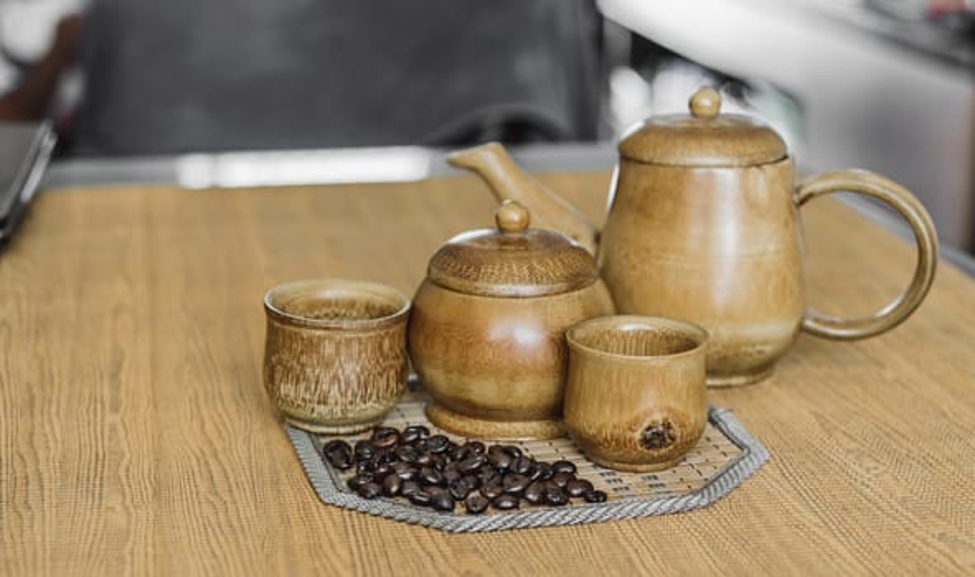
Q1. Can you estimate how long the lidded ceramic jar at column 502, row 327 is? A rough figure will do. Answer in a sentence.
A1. It's about 4 inches long.

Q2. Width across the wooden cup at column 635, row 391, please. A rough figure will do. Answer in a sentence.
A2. It measures about 2 inches.

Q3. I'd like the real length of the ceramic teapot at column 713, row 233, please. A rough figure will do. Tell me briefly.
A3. Roughly 9 inches at its longest.

